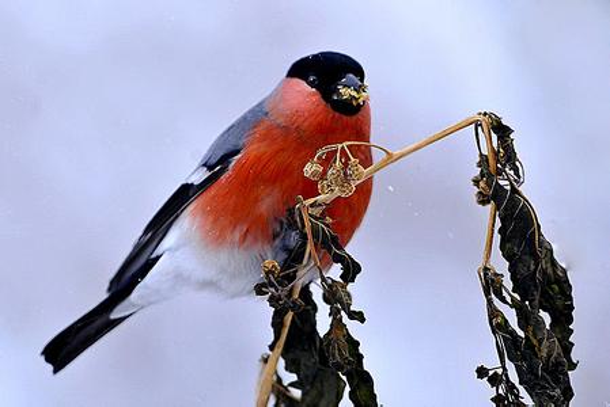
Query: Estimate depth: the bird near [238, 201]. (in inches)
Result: 20.6 in
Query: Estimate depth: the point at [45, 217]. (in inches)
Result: 27.6 in
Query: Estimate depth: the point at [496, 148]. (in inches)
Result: 15.2 in
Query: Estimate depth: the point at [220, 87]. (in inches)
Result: 28.5 in
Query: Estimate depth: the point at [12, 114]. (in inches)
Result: 28.2 in
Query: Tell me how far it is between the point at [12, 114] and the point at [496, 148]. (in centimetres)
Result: 37.9 cm
